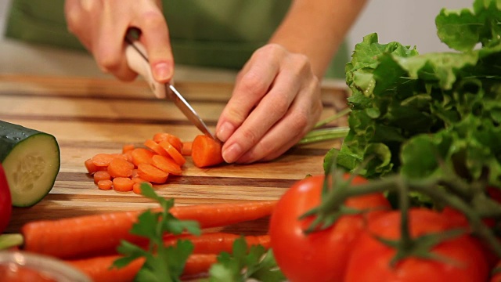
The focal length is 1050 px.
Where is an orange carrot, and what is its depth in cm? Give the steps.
Pixel: (120, 226)
Edges: (23, 245), (275, 203)
Size in the image = √((275 − 23)² + (245 − 203)²) = 255 px
Actual size ≈ 17.1 cm
Distance from the camera = focal length × actual size ÷ size in the image = 1050 × 17.1 ÷ 255 = 70.4 cm
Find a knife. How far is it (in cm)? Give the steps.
Pixel: (160, 88)
Edges: (125, 37), (214, 139)
Size in the image = √((214 − 125)² + (139 − 37)²) = 135 px
Actual size ≈ 12.0 cm
Distance from the camera = focal length × actual size ÷ size in the image = 1050 × 12.0 ÷ 135 = 93.3 cm
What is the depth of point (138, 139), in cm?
96.0
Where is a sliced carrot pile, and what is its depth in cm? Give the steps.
Pixel: (151, 160)
Edges: (90, 173), (220, 146)
Size in the image = √((220 − 90)² + (173 − 146)²) = 133 px
Actual size ≈ 11.1 cm
Distance from the camera = focal length × actual size ÷ size in the image = 1050 × 11.1 ÷ 133 = 87.6 cm
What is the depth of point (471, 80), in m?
0.66
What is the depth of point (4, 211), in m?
0.72
